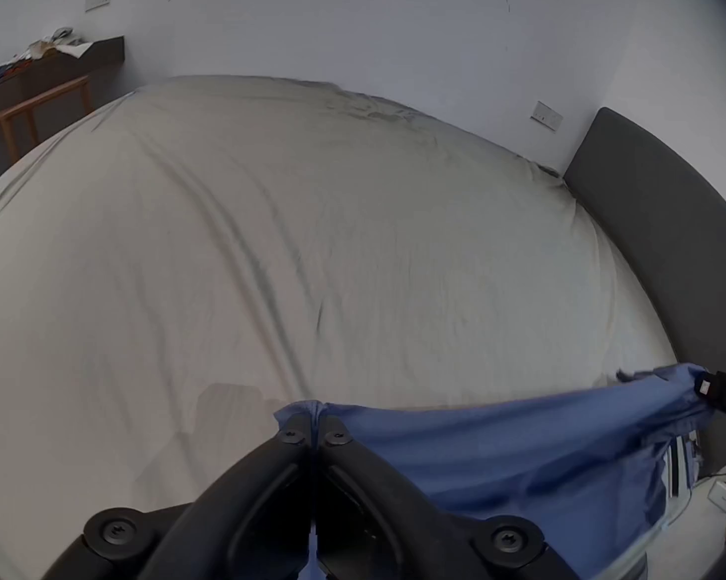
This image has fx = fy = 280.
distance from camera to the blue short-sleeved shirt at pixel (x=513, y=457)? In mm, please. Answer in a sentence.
The range from the camera to the blue short-sleeved shirt at pixel (x=513, y=457) is 218 millimetres.
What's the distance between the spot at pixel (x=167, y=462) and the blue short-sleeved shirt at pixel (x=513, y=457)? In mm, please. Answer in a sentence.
The spot at pixel (x=167, y=462) and the blue short-sleeved shirt at pixel (x=513, y=457) sit about 297 millimetres from each other.
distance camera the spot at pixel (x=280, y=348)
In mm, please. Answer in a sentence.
The spot at pixel (x=280, y=348) appears at a camera distance of 236 millimetres.
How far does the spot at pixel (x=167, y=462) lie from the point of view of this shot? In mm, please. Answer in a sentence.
The spot at pixel (x=167, y=462) lies at roughly 147 millimetres from the camera.
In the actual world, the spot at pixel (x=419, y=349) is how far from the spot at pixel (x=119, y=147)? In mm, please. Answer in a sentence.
From the spot at pixel (x=419, y=349) to the spot at pixel (x=119, y=147) it is 641 millimetres.
